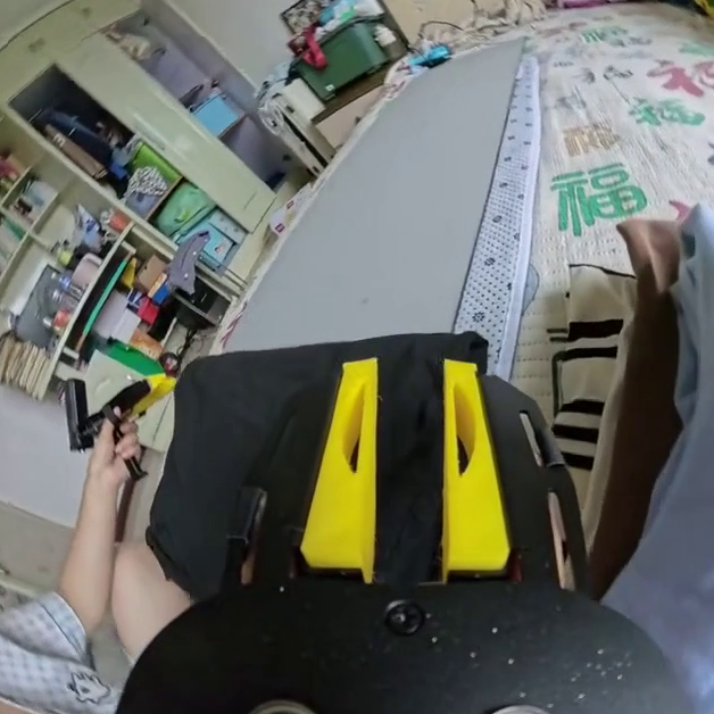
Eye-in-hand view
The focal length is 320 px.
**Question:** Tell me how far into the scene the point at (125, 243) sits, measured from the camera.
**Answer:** About 2.56 meters.

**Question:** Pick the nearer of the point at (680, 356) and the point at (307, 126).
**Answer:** The point at (680, 356).

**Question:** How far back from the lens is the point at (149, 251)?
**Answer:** About 2.76 meters.

